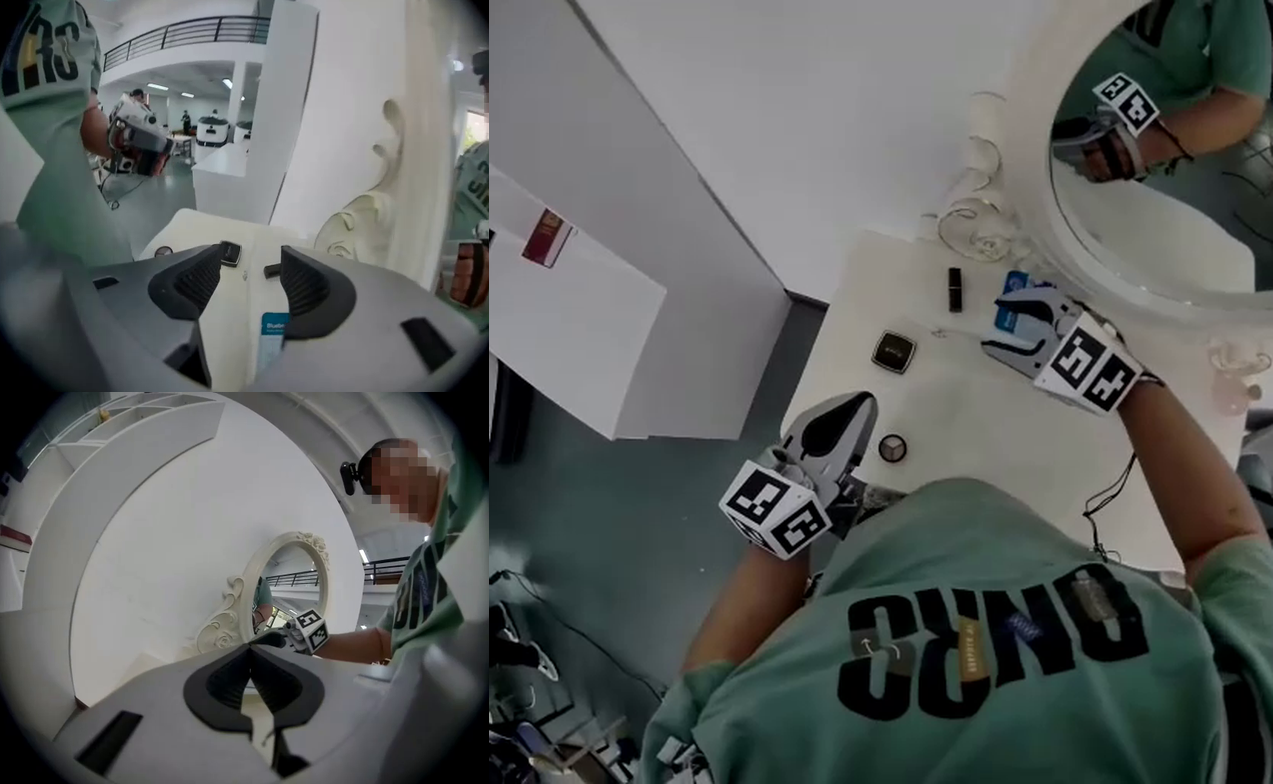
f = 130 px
Query: camera distance: the compact located at (230, 254) less than the stick located at (272, 271)?
Result: No
Query: Pick the nearer of the surface at (323, 244) and the surface at (292, 142). Tell me briefly.
Result: The surface at (323, 244) is in front.
Query: Guess how far the surface at (247, 124) is from the lens. In inches, please. Tell me briefly.
Result: The camera is 72.9 inches from the surface at (247, 124).
Query: Is the surface at (146, 236) farther from the camera than the surface at (144, 254)?
Result: Yes
Query: Give the 3D distance separating the stick located at (272, 271) and the compact located at (230, 254). In inches, please. Tell me briefly.
Result: 5.5 inches
